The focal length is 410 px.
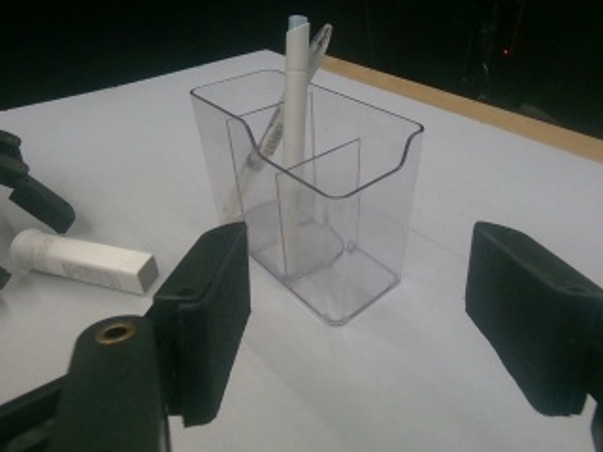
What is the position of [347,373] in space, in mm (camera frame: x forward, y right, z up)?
(204, 23, -74)

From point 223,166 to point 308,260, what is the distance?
0.080 meters

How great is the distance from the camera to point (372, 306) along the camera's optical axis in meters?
0.238

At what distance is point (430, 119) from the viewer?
44.4cm

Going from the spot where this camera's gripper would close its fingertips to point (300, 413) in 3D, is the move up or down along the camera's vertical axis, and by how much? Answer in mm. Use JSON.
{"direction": "down", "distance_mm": 80}

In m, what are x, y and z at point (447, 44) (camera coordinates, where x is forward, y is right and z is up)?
(1.631, 0.592, 0.736)

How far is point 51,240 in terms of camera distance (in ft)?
0.850

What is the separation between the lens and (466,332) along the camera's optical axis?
22.1cm

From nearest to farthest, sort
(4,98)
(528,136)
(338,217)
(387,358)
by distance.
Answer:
(338,217), (387,358), (528,136), (4,98)

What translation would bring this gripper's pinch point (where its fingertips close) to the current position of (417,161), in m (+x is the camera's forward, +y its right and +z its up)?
(0.086, 0.044, 0.038)

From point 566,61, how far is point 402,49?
0.757 metres

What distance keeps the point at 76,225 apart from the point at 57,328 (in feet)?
0.335

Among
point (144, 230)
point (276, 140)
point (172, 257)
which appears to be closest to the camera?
point (276, 140)

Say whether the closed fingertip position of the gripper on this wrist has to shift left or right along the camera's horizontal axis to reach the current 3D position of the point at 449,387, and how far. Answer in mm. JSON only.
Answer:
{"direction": "right", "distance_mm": 59}

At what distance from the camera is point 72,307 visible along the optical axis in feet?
0.806

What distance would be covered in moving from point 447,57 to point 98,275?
174.3cm

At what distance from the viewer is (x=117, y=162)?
1.263 feet

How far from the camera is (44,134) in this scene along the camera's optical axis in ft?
1.442

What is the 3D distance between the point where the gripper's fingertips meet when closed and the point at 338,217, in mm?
69

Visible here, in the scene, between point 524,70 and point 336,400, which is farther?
point 524,70

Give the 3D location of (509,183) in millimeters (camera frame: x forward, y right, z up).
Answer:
(338, 175, 36)

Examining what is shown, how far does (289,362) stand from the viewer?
0.692ft

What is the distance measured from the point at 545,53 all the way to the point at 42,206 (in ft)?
6.808

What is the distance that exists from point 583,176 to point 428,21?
1424 mm

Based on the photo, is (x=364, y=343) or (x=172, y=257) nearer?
(x=364, y=343)

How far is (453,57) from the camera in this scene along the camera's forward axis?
167.0 cm

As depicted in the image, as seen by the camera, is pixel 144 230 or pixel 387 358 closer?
pixel 387 358
